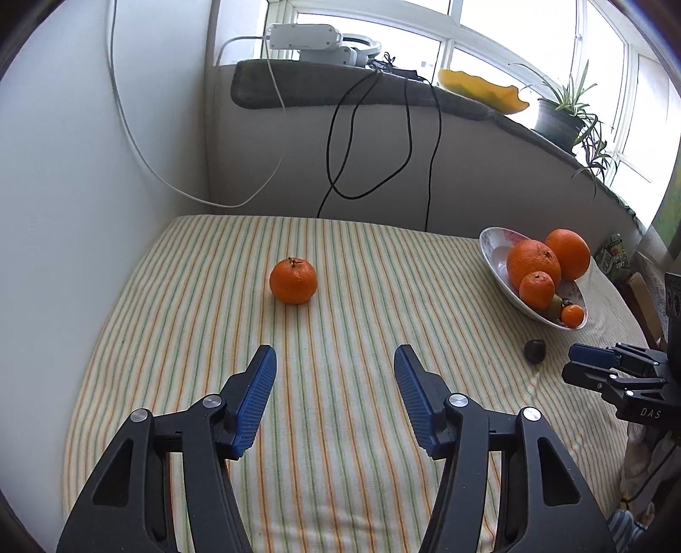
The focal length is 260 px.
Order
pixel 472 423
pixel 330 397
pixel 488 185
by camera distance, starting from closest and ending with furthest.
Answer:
pixel 472 423, pixel 330 397, pixel 488 185

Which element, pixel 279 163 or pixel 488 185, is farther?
pixel 488 185

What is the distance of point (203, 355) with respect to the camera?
6.33 inches

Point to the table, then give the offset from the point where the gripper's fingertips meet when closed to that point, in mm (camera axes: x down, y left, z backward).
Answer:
(340, 425), offset (52, -3, -11)

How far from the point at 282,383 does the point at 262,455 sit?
1.99 inches

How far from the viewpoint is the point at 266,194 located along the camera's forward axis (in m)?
0.41

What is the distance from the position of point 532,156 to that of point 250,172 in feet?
1.82

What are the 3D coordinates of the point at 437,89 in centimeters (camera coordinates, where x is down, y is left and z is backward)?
(-31.1, -16.4, -31.3)

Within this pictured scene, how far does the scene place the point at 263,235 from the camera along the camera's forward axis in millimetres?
268

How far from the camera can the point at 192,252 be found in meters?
0.23

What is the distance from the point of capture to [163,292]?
192 mm

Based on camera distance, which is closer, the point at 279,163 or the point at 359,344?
the point at 359,344

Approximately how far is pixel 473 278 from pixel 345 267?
5.79 inches

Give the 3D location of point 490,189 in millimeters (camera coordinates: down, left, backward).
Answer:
(-189, -311, -436)

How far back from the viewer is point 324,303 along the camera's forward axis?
21.3 centimetres

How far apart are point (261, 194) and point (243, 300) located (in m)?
0.27

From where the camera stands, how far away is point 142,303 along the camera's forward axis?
0.589ft

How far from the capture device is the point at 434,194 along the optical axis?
1.454 feet
